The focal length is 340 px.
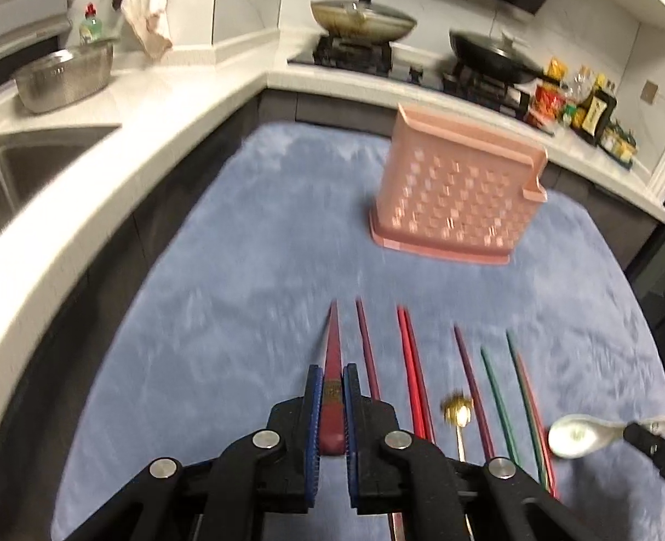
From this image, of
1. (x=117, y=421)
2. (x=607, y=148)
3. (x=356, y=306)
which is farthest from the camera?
(x=607, y=148)

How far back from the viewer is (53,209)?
25.5cm

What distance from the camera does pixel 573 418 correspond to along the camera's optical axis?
9.39 inches

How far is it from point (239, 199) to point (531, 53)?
1.315 metres

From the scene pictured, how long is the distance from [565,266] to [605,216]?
65.4 centimetres

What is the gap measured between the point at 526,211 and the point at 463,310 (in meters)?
0.138

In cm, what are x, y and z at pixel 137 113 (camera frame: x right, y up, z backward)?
(-31.0, 25.5, -43.2)

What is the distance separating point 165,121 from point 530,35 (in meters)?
1.327

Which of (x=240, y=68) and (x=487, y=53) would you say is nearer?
(x=240, y=68)

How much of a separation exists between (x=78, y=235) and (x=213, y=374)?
7.04 inches

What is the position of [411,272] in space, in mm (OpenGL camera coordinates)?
(85, -1, -358)

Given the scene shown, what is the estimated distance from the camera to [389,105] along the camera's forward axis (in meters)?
0.705

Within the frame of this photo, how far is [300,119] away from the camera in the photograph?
76.5 centimetres

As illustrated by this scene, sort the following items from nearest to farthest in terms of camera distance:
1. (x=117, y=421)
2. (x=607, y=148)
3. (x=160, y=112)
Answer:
(x=117, y=421)
(x=160, y=112)
(x=607, y=148)

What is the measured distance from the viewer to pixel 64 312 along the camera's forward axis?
234 mm

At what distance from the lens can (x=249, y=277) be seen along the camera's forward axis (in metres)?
0.321

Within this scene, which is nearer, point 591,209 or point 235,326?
point 235,326

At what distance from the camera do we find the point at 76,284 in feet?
0.822

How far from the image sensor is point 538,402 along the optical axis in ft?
0.866

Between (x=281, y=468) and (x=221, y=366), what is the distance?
0.207 meters

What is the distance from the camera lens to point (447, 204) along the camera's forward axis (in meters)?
0.330

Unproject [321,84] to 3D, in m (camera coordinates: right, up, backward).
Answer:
(-0.024, 0.425, -0.685)

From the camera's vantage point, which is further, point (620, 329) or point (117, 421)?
point (620, 329)
